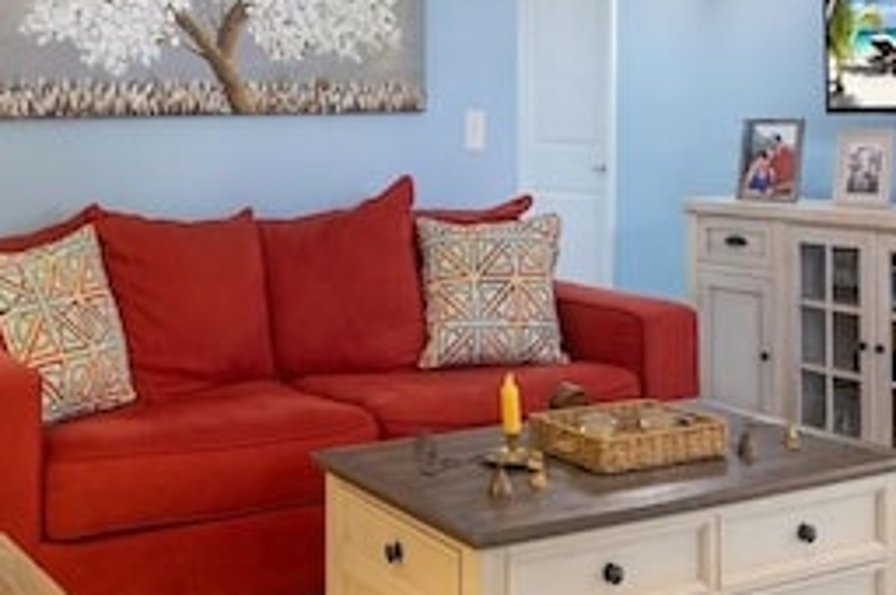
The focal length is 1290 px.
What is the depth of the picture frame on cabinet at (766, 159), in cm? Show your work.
Opposite edges: (770, 117), (770, 200)
Actual size ≈ 29.5 cm
Size in pixels = 200 - 117 = 83 px
Distance = focal length * actual size / size in pixels = 1290 * 29.5 / 83 = 458.5 cm
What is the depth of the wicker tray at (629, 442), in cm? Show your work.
Opposite edges: (535, 443), (729, 429)
Actual size ≈ 37.8 cm
Size in pixels = sqrt((729 - 535)^2 + (443 - 429)^2) = 195 px
Distance = focal length * actual size / size in pixels = 1290 * 37.8 / 195 = 250.1 cm
